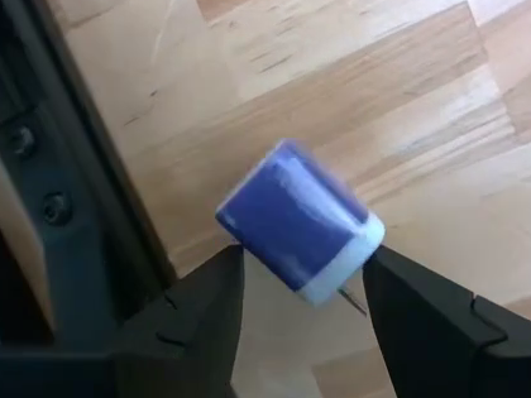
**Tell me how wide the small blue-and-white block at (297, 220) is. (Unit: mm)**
~32 mm

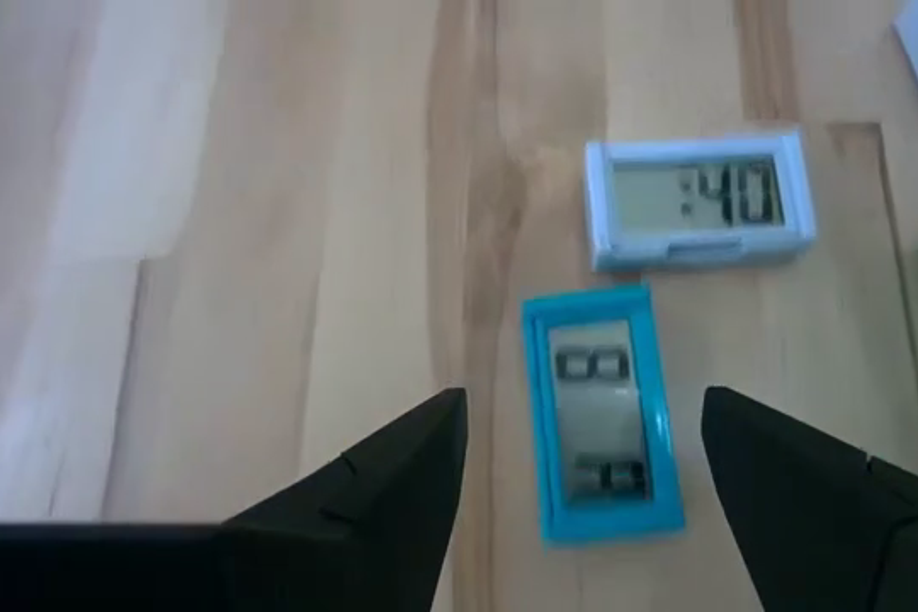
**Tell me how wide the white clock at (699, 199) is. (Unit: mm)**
~36 mm

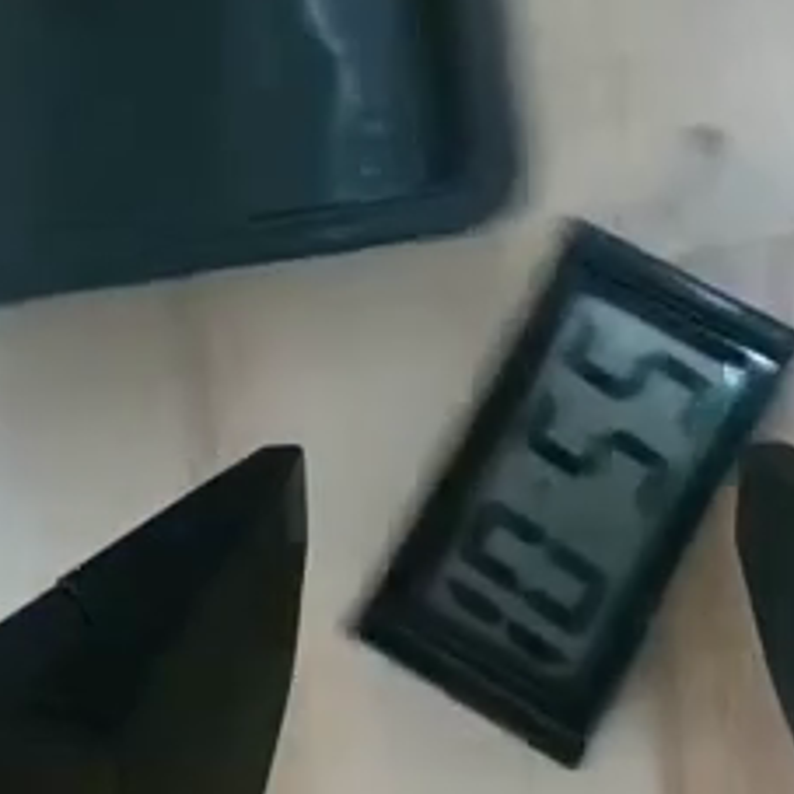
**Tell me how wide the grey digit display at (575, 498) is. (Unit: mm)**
~32 mm

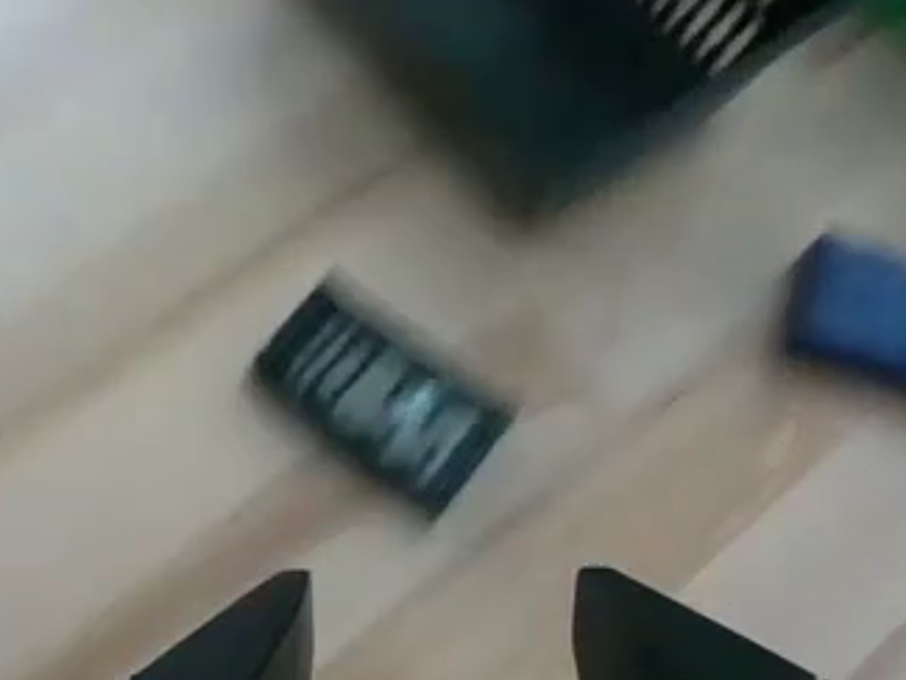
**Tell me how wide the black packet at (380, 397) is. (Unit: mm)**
~35 mm

